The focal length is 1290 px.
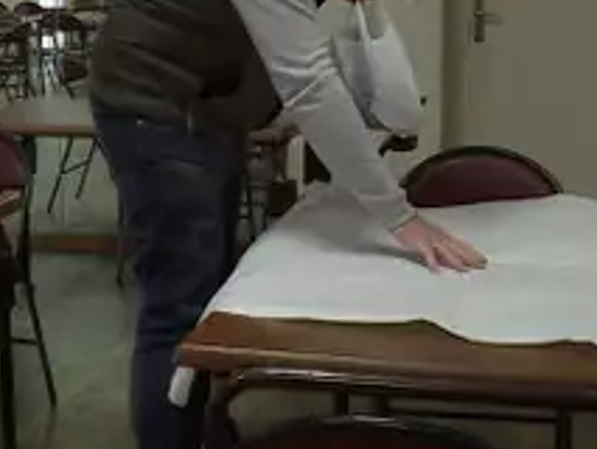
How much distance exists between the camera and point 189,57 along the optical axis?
236 centimetres

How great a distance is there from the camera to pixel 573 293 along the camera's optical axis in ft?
6.15

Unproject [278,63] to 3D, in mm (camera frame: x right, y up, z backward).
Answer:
(-33, 266, -2126)

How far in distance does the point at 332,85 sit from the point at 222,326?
0.55 m

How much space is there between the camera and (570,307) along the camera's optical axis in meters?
1.80

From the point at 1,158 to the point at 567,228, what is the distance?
6.00ft

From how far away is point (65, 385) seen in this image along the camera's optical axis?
3913 mm

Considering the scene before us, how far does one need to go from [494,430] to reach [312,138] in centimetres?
164

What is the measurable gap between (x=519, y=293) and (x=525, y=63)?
3.80 m

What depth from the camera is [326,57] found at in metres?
2.14

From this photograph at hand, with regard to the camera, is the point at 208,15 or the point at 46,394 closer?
the point at 208,15

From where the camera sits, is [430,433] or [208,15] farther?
[208,15]

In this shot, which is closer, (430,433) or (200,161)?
(430,433)

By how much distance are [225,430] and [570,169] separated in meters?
4.24

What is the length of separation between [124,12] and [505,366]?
3.72 ft

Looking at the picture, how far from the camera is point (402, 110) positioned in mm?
2490

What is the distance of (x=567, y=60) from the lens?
5521mm

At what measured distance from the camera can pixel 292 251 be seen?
2086mm

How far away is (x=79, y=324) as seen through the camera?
15.0 feet

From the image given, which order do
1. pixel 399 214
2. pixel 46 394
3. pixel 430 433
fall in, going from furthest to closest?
pixel 46 394 > pixel 399 214 > pixel 430 433

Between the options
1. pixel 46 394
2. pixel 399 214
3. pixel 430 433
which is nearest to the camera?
pixel 430 433

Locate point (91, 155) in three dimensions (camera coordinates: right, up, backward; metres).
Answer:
(-0.99, 0.32, -6.08)

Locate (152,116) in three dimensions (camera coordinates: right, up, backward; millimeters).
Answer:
(-269, 199, -2364)
